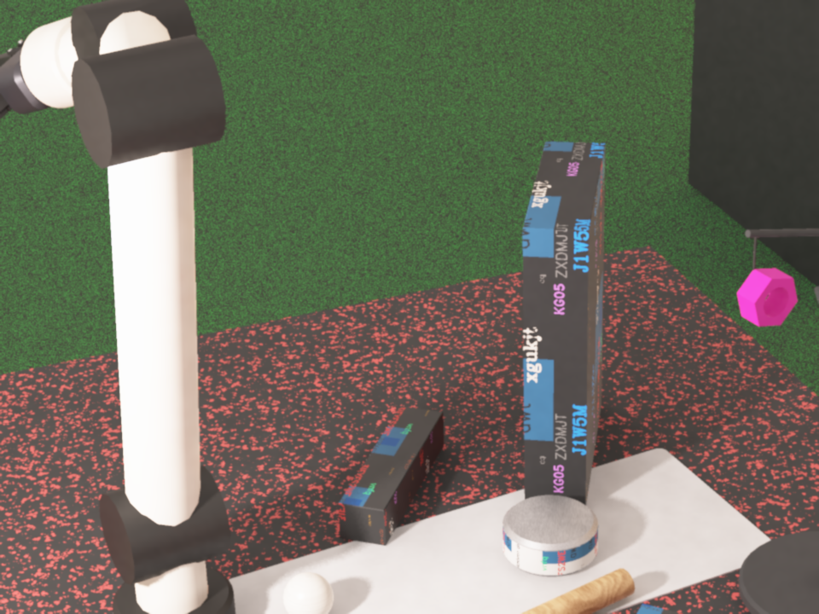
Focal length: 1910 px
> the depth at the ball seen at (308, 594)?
Approximately 5.3 feet.
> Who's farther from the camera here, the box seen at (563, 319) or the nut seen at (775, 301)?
The box is the more distant one.
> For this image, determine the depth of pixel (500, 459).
Estimated at 6.1 feet.
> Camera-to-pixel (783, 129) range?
About 11.3 feet from the camera.
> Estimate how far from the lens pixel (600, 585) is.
It's about 5.3 feet away.
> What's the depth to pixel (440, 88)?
The depth is 14.3 feet.
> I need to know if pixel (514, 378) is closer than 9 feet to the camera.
Yes
